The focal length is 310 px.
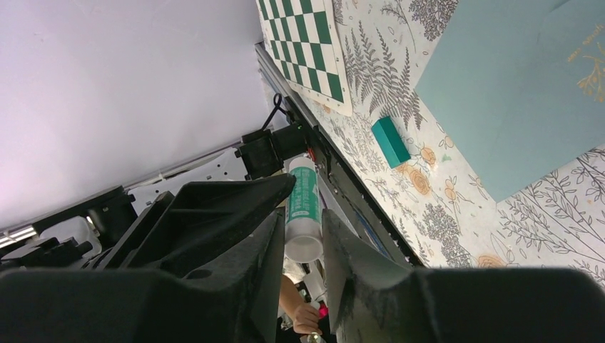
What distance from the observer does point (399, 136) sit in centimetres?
31.1

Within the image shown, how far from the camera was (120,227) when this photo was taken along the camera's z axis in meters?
0.484

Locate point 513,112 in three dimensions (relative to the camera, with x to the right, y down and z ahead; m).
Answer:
(0.123, -0.037, 0.181)

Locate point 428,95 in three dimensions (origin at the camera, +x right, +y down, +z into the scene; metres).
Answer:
(0.098, -0.064, 0.246)

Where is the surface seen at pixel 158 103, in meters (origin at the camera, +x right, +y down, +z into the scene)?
(-0.369, -0.180, 0.772)

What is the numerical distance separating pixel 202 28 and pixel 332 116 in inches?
16.74

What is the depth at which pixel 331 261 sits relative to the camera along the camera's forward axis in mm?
105

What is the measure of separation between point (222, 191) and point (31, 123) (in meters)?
0.745

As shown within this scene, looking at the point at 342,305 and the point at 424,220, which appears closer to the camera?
the point at 342,305

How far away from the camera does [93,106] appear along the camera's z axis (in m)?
0.708

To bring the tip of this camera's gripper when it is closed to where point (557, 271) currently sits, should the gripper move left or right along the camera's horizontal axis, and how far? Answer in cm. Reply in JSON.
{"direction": "right", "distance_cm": 2.8}

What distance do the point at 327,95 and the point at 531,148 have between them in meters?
0.300

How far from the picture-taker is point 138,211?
19.35 inches

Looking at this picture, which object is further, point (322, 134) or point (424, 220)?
point (322, 134)

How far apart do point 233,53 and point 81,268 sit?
65.9cm

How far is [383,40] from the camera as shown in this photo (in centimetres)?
27.3

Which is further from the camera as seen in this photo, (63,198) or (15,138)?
(63,198)

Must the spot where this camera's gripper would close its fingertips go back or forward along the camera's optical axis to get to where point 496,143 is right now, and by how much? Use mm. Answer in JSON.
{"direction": "forward", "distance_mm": 53}

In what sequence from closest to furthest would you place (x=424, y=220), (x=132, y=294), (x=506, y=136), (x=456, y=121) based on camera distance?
(x=132, y=294) → (x=506, y=136) → (x=456, y=121) → (x=424, y=220)

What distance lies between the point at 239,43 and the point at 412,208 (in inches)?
23.96

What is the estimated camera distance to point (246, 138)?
56.4 centimetres

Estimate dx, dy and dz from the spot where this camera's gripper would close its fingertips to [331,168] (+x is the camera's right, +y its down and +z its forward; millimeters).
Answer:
(49, -29, 424)

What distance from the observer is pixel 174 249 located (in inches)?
6.99

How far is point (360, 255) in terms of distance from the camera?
85mm

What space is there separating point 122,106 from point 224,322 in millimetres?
827

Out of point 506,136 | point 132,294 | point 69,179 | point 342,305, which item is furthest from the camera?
point 69,179

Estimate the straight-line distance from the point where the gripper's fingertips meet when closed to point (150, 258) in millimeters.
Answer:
92
